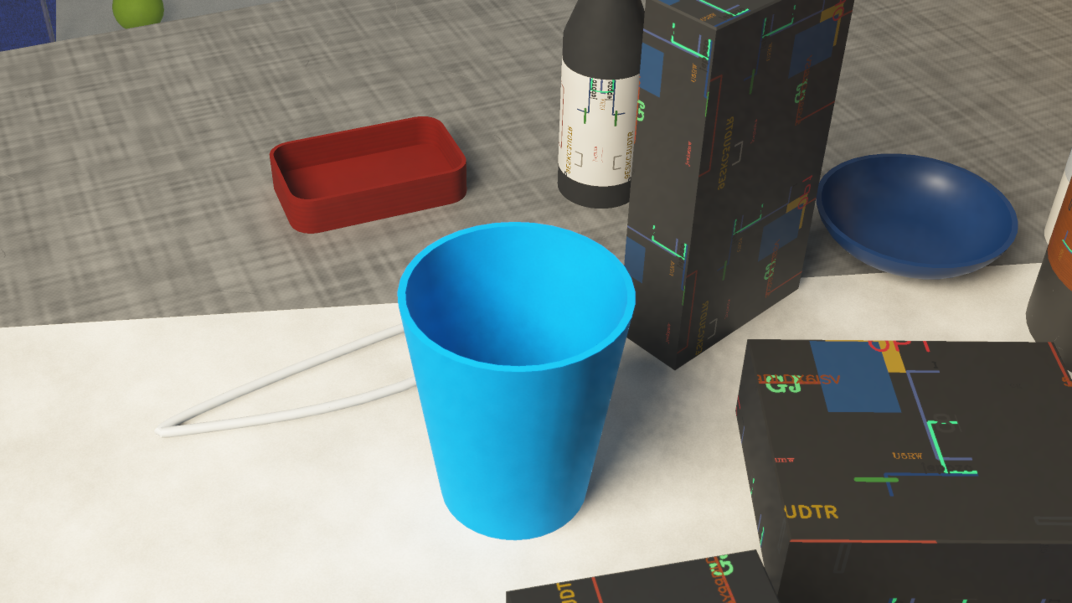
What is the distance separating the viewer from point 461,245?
50.6 centimetres

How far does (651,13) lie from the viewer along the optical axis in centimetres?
51.0

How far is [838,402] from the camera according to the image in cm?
52.1

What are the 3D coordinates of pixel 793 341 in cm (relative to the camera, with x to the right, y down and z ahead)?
(11.1, 1.7, 55.0)

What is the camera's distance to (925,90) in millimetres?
811

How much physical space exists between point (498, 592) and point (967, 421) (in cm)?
20.1

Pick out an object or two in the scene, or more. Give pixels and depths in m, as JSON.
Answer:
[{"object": "cup", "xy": [515, 415], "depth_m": 0.460}, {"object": "tray", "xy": [368, 173], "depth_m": 0.720}]

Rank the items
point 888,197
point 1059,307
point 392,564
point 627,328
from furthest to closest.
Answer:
point 888,197, point 1059,307, point 392,564, point 627,328

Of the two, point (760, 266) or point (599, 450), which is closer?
point (599, 450)

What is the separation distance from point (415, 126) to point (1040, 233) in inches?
13.90

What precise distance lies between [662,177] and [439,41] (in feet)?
1.135

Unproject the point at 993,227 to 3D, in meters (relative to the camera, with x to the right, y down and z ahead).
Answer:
(0.242, -0.039, 0.672)

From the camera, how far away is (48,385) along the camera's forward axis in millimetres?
584

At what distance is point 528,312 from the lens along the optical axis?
1.738 ft

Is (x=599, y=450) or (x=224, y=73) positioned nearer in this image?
(x=599, y=450)

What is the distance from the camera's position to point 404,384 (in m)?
0.583

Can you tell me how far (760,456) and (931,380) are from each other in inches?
3.18

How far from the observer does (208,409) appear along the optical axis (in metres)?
0.572
